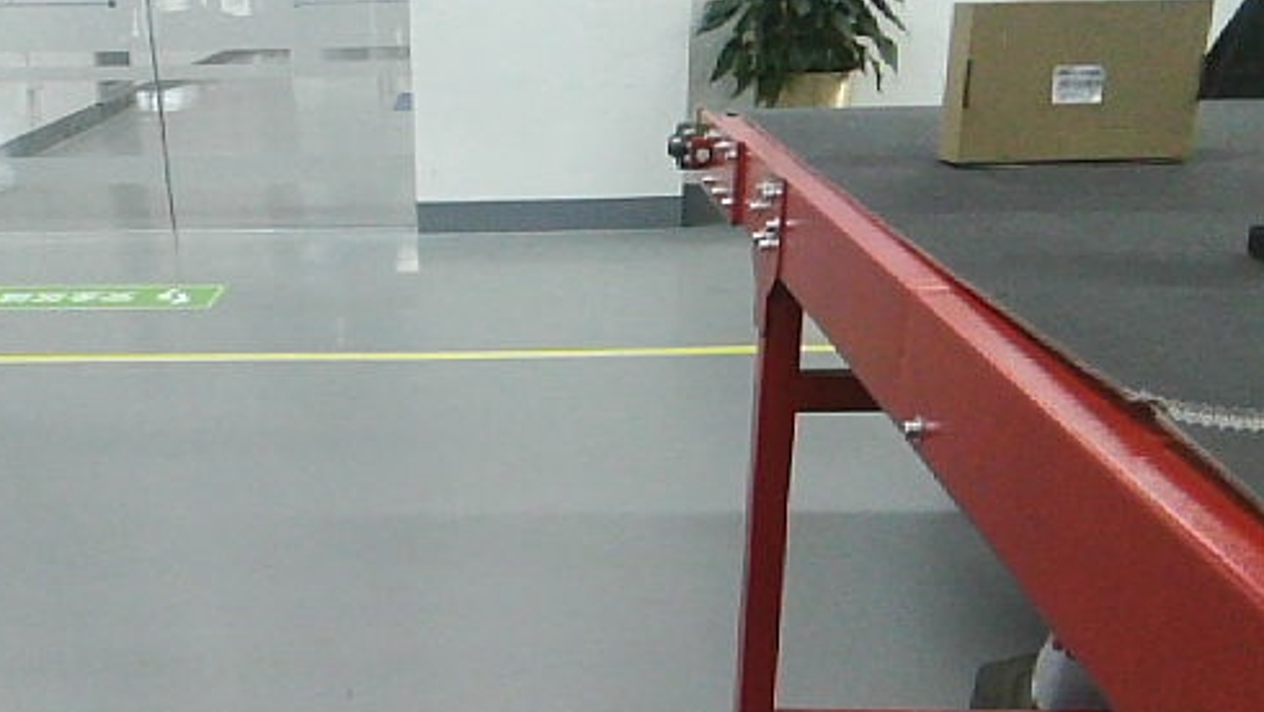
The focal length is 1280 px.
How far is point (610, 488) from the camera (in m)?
2.388
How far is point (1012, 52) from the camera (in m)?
1.282
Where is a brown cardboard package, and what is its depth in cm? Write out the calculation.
Location: (1053, 78)
Endpoints: (1074, 0), (1077, 157)
Span in pixels = sqrt((1077 - 1074)^2 + (157 - 0)^2) = 157 px
Actual span ≈ 15.1 cm
Depth = focal length * actual span / span in pixels = 1280 * 15.1 / 157 = 123.1 cm
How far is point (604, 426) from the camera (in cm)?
267.6
